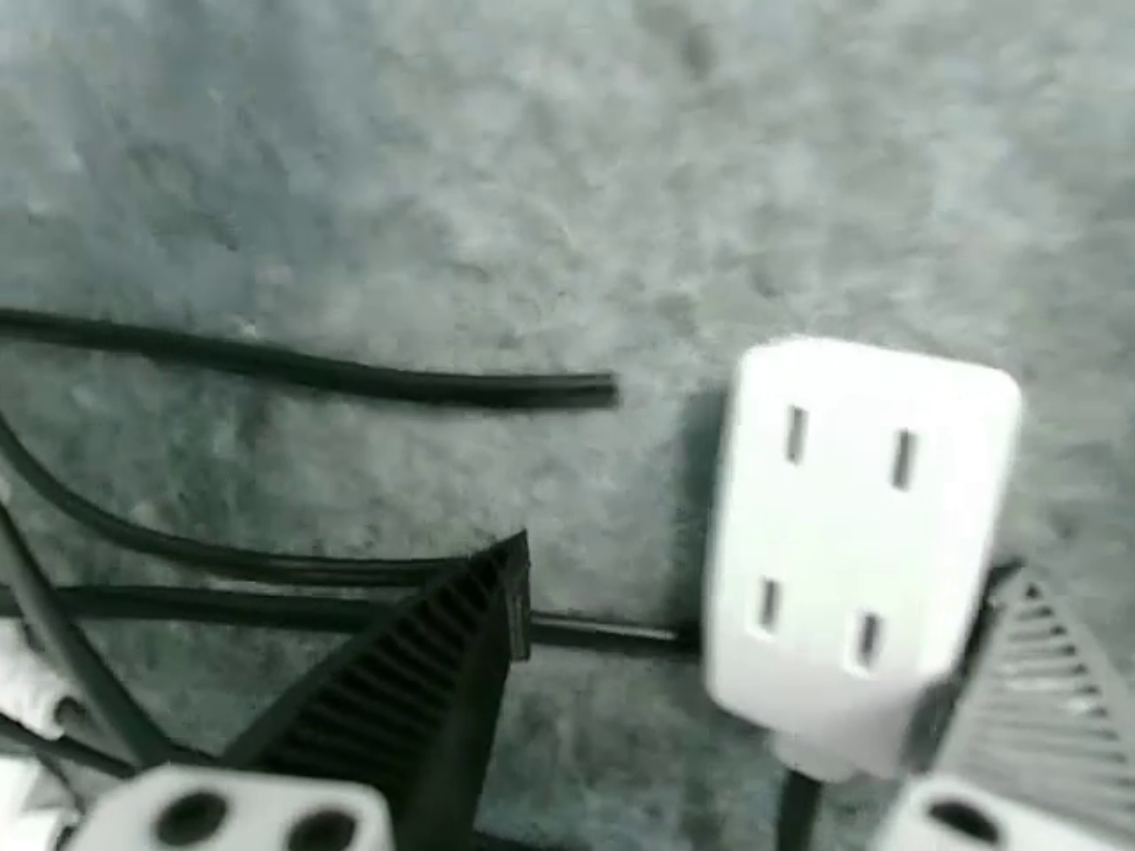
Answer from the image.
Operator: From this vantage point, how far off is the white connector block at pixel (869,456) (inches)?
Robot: The white connector block at pixel (869,456) sits about 3.5 in away.
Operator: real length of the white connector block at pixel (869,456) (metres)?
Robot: 0.058 m end to end.
